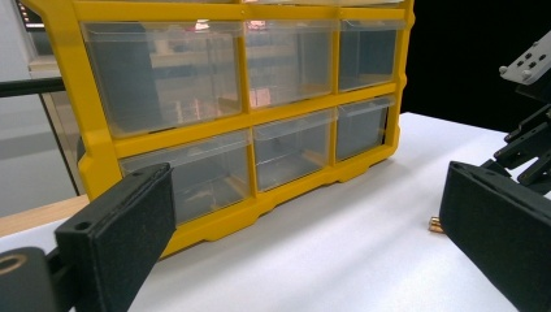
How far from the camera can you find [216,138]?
0.26m

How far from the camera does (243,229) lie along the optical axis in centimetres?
29.9

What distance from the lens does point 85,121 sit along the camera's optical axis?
189 millimetres

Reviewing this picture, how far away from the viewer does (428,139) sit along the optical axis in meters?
0.53

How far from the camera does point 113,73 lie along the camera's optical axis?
199mm

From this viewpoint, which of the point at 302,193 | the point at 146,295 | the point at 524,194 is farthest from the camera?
the point at 302,193

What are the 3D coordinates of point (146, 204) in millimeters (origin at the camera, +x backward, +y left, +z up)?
(-76, 35, -13)

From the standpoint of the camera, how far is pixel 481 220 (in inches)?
2.95

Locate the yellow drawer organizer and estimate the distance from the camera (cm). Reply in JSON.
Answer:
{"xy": [98, 150], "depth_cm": 19.6}

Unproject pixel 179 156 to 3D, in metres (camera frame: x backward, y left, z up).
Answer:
(-0.237, 0.080, -0.001)

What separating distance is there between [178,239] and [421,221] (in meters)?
0.25

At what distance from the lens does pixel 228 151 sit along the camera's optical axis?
0.28 metres

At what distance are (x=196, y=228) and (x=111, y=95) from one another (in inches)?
5.43

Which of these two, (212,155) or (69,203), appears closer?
(212,155)

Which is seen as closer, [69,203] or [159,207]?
[159,207]

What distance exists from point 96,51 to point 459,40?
1.10 m

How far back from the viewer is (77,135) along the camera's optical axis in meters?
1.14

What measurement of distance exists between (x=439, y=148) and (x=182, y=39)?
450mm
